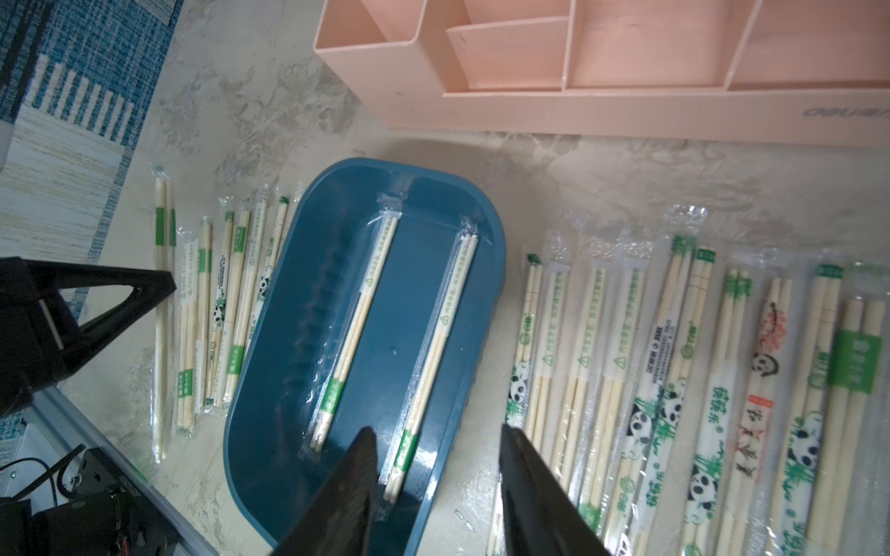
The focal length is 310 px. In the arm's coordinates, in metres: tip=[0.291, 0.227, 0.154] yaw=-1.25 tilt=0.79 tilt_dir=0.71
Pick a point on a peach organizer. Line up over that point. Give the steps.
Peach organizer: pixel (727, 70)
Where the gripper would land: (509, 404)
Offset right in the image ≈ 0.128 m
Offset up in the image ≈ 0.162 m
Image right, in the arm's axes = (cos(yaw), sin(yaw)) = (cos(-1.25), sin(-1.25)) = (0.315, -0.949)
Image up, in the arm's axes = (-sin(yaw), cos(yaw)) = (0.949, 0.315)
Move = offset right · image right + offset up · image up = 0.128 · (0.315, -0.949) + 0.162 · (0.949, 0.315) = (0.194, -0.070) m
Target = tip + move = (0.291, 0.227) + (0.194, -0.070) = (0.485, 0.157) m
Distance to move = √(0.194² + (-0.070)²) = 0.206 m
Lined up to begin with (within 0.02 m)? 0.206 ≥ 0.02, so no
